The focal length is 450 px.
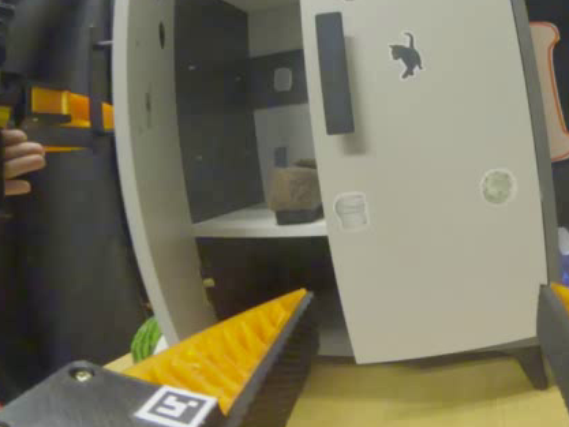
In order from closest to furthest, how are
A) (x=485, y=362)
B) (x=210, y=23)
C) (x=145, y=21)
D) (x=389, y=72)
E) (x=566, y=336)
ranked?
(x=566, y=336)
(x=389, y=72)
(x=145, y=21)
(x=485, y=362)
(x=210, y=23)

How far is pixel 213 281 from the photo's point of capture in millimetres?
700

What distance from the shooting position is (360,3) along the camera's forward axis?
462mm

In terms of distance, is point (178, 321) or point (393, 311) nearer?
point (393, 311)

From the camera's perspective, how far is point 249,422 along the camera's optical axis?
0.311 ft

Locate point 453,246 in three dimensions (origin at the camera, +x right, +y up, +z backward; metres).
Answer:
(0.191, -0.048, -0.481)

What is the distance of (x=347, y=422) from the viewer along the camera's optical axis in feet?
1.922

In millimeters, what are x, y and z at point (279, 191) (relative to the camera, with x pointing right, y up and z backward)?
(-8, 34, -614)

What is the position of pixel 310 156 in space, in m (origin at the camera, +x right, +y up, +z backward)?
(0.051, 0.128, -0.864)

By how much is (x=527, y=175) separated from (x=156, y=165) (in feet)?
1.570

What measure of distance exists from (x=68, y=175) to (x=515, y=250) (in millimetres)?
926

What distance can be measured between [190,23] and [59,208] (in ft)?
1.868

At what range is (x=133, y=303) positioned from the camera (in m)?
1.043

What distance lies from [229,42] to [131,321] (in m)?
0.776

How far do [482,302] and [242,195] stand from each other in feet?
1.645

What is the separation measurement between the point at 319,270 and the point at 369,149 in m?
0.446

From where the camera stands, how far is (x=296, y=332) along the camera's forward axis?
14.0 centimetres

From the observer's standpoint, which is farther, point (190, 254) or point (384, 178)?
point (190, 254)

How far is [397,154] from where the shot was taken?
485 mm

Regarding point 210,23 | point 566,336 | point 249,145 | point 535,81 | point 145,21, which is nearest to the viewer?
point 566,336

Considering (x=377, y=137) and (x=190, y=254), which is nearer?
(x=377, y=137)

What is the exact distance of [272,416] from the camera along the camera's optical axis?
110mm

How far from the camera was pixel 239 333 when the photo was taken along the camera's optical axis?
133 mm
